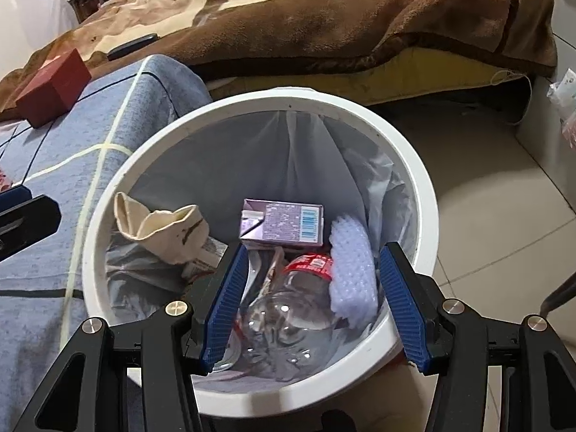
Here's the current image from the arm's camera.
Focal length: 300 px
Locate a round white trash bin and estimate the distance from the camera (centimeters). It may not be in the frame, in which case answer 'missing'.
(420, 189), 17 cm
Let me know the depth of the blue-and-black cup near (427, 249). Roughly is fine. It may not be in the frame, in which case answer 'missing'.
missing
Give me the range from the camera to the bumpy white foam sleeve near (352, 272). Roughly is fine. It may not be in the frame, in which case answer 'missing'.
Looks like 21 cm.
